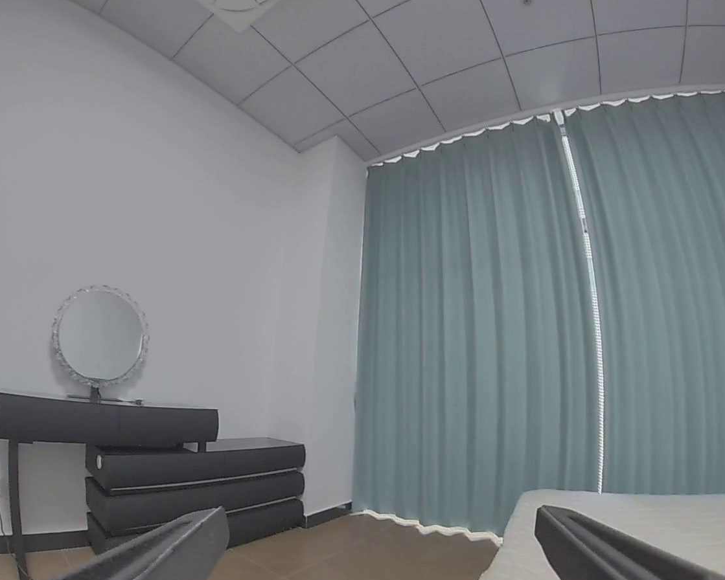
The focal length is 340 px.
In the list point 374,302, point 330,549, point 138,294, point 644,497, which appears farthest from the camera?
point 374,302

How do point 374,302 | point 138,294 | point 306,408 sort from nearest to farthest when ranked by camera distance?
point 138,294
point 306,408
point 374,302

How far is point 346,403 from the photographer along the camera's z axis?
7.576 ft

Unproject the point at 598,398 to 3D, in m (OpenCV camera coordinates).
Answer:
(1.283, 0.546, 1.509)

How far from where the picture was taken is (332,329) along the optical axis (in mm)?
2329

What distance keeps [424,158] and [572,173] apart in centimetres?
117.0

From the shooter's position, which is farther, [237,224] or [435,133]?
[435,133]

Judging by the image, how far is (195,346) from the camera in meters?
1.88

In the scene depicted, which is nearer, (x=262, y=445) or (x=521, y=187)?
(x=262, y=445)

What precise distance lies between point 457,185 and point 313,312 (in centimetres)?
141.3

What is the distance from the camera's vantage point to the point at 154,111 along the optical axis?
1.85 metres

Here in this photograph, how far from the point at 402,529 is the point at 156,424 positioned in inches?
63.64

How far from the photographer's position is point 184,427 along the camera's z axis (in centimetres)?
138.1

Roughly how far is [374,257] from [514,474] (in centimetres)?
184.8

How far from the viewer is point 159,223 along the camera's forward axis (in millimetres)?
1815

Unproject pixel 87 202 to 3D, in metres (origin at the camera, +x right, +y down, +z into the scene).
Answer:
(-1.437, -0.513, 1.496)

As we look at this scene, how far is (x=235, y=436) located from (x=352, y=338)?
1077 mm

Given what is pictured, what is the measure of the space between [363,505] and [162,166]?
2.62 metres

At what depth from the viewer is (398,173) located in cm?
283.0

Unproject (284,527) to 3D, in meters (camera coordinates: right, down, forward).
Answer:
(-0.489, 1.391, 1.663)

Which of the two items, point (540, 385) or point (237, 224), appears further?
point (237, 224)

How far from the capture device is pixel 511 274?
6.645ft

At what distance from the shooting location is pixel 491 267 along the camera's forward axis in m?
2.12
